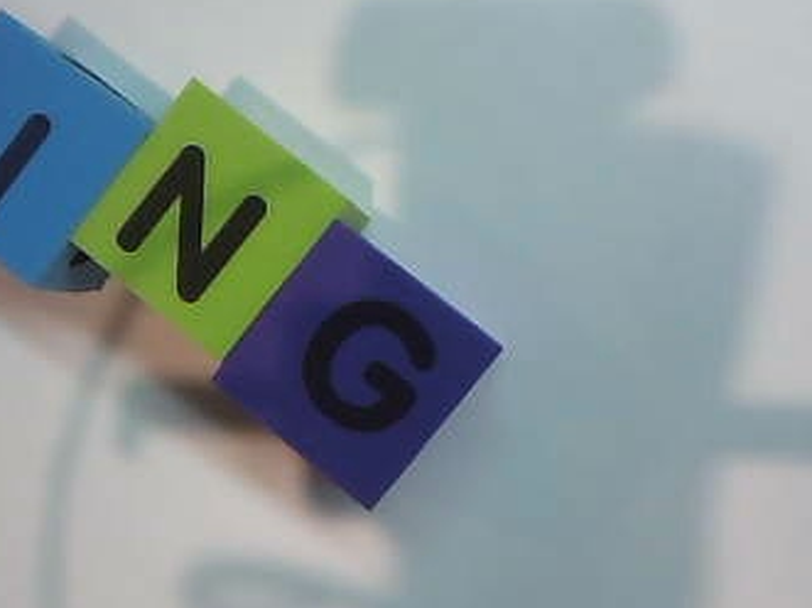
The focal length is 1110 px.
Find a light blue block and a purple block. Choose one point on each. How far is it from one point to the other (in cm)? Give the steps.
Light blue block: pixel (23, 138), depth ~ 27.7 cm
Purple block: pixel (356, 364), depth ~ 26.2 cm
Offset in the image plane ~ 9.9 cm
Depth offset = 27.7 - 26.2 = 1.5 cm
Total distance = sqrt(offset in the image plane**2 + depth offset**2) = sqrt(9.9**2 + 1.5**2) = 10.0 cm
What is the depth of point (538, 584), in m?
0.305
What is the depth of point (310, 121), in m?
0.316
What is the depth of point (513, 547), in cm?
30.6
